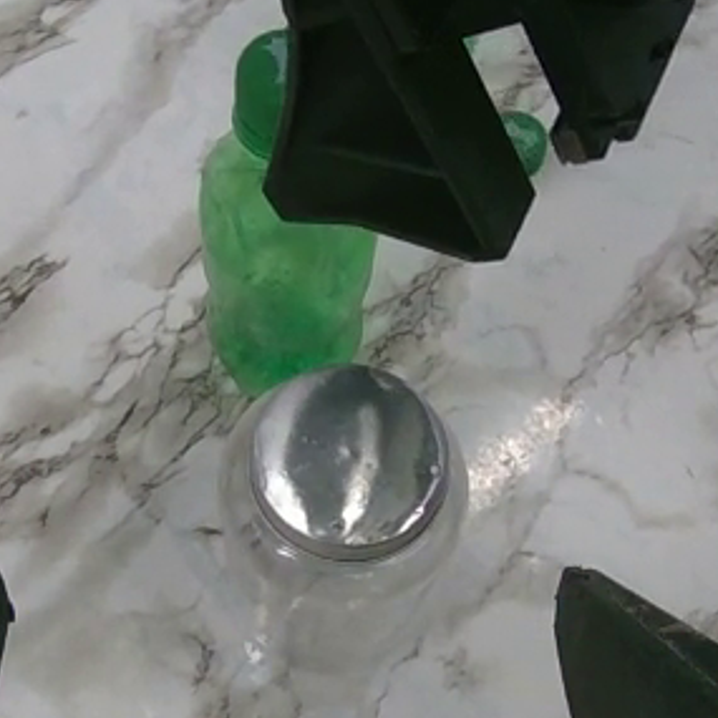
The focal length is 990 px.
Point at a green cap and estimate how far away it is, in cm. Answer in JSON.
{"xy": [265, 61], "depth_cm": 26.0}
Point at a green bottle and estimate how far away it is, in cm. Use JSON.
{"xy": [288, 283], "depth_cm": 30.8}
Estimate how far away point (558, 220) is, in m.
0.439
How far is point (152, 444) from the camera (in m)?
0.392
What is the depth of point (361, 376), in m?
0.265
